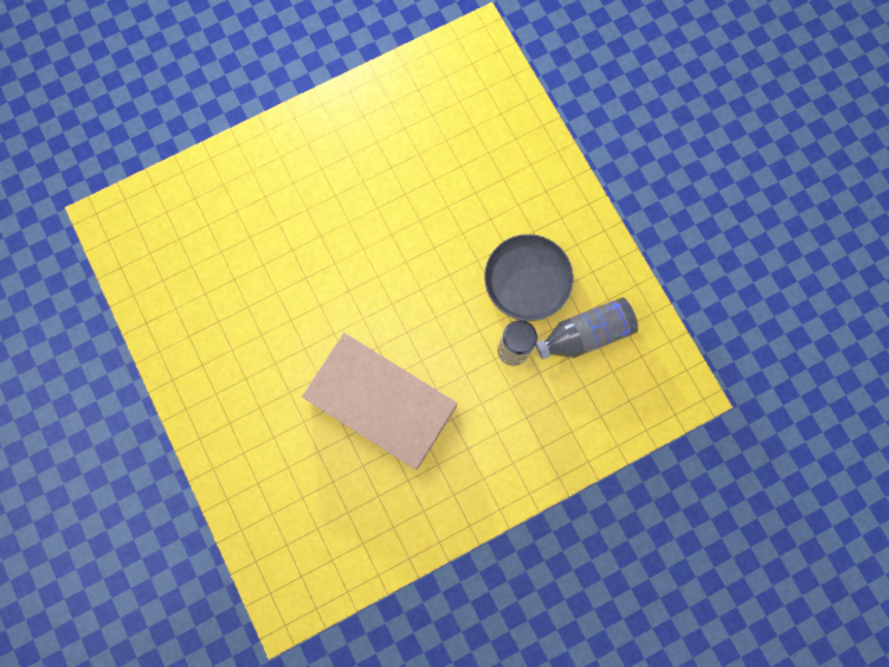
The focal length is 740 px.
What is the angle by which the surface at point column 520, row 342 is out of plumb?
89°

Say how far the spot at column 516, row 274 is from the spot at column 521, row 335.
7.3 in

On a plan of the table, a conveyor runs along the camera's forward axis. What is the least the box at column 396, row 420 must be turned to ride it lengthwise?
56°

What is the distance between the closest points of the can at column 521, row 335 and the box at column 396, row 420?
4.2 in

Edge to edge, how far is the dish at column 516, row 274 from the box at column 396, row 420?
6.7 in

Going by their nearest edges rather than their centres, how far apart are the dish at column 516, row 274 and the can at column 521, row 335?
0.9 in

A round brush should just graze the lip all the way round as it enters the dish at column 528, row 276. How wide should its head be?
5.7 in

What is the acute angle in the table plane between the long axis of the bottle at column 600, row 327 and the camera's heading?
70°

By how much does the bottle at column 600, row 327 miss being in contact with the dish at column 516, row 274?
0.7 in

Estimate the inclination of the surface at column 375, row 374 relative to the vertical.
90°

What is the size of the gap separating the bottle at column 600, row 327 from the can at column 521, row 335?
0.4 in

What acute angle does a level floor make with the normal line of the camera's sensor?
80°

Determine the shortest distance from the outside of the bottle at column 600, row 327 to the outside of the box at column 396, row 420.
6.2 in

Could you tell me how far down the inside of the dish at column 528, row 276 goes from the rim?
1.0 in

